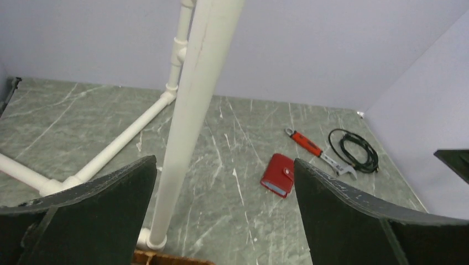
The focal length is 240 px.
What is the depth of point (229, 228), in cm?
50.0
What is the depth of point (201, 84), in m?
0.16
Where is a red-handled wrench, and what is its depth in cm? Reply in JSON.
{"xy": [305, 143], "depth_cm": 73.0}
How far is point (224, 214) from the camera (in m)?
0.52
